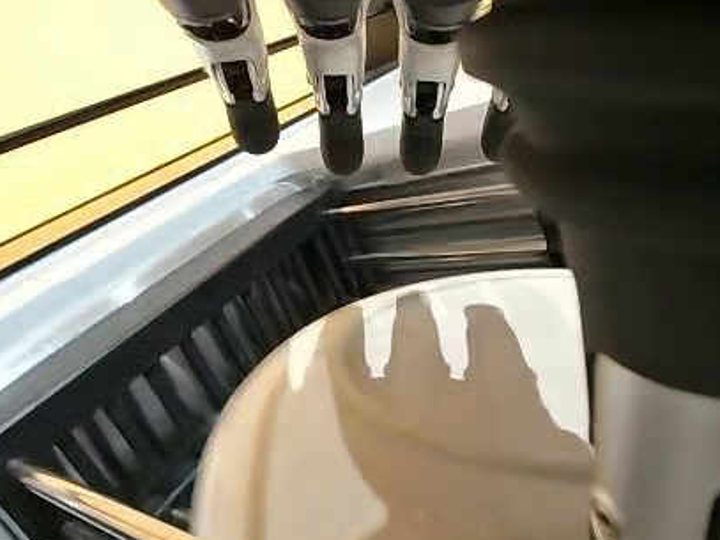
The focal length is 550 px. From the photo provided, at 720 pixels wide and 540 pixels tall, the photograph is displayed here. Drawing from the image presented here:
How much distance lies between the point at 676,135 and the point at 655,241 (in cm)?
1.0

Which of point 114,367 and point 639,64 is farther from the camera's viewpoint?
point 114,367

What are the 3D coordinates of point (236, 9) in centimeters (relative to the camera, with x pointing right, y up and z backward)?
(-2.5, 5.2, -11.1)

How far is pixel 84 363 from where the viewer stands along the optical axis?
0.28m

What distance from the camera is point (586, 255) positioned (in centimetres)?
6.0

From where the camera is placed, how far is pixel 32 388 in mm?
268

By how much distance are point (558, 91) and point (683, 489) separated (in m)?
0.05

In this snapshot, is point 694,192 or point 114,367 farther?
point 114,367

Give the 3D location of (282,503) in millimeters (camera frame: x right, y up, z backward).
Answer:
(-18, -55, -133)

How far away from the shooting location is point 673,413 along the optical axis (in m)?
0.06

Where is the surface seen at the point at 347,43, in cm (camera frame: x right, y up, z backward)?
(-0.3, 6.0, -14.7)

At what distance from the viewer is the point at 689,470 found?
0.210 ft

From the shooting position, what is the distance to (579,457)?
5.07 inches

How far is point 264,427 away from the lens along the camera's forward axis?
151mm

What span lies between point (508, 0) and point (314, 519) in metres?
0.12

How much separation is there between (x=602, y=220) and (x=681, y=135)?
1.1 centimetres

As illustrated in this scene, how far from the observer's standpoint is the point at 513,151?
0.205 ft

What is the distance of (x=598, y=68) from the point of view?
0.05 meters

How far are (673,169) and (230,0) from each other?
8.1 cm

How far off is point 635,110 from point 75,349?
0.30 m

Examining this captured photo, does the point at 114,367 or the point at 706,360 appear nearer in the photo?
the point at 706,360
